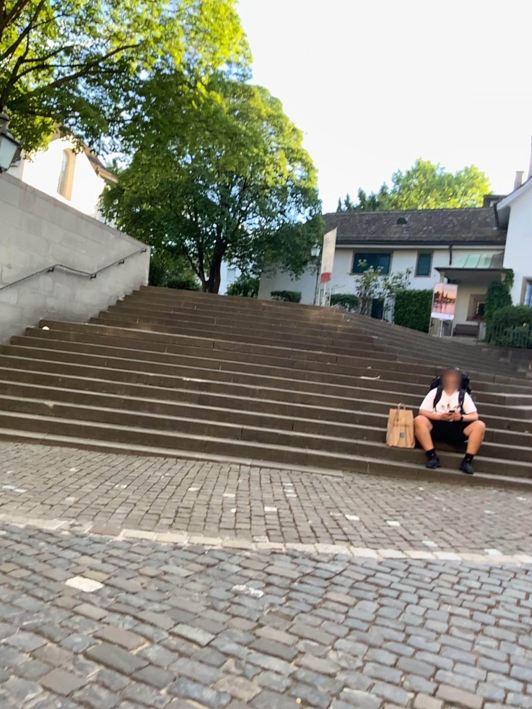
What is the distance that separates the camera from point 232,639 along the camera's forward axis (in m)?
2.52

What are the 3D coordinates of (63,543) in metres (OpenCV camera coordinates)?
(-1.21, 1.18, 3.51)

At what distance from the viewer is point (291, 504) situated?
484 cm

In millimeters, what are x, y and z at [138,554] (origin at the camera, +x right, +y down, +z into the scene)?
(-750, 1230, 3473)

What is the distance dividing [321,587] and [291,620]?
499 mm

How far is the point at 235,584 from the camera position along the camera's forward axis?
3.17 metres

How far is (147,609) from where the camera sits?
2.75m

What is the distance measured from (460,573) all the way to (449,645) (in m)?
1.04

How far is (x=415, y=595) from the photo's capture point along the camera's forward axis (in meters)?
3.23

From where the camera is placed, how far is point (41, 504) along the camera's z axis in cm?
422

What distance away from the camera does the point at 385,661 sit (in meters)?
2.46

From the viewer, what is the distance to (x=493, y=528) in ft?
15.2

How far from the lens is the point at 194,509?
4453 mm

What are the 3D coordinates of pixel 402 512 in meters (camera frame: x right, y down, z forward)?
(1.14, 1.38, 4.88)
